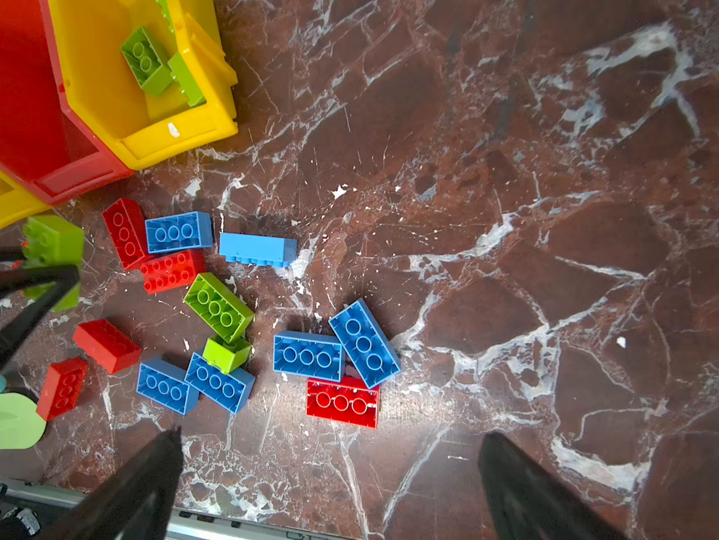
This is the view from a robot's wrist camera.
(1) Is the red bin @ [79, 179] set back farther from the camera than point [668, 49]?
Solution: Yes
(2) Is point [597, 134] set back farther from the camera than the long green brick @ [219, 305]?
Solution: No
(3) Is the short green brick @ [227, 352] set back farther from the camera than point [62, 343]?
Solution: No
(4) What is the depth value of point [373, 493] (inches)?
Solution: 11.3in or so.
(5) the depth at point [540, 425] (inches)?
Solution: Roughly 10.2in from the viewpoint.
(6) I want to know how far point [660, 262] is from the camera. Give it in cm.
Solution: About 24.2cm from the camera.
